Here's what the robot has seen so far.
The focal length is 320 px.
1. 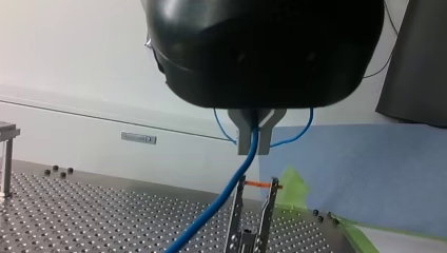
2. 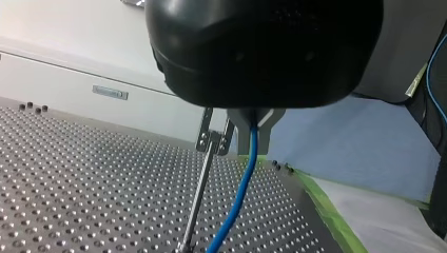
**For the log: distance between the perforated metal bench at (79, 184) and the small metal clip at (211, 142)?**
The distance is about 19.9 cm.

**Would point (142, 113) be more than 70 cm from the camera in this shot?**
Yes.

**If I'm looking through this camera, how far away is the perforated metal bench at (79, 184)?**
Around 39.5 cm.

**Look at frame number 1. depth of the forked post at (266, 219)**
About 24.2 cm from the camera.

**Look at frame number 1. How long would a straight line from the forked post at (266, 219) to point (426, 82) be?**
roughly 104.8 cm

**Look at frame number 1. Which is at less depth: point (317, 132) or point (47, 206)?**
Point (47, 206), I think.

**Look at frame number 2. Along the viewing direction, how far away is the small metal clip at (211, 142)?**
Roughly 30.0 cm.

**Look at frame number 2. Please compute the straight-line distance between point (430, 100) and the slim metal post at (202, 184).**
About 103.6 cm, straight-line.

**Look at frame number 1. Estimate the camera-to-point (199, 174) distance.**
Somewhere near 108.2 cm.

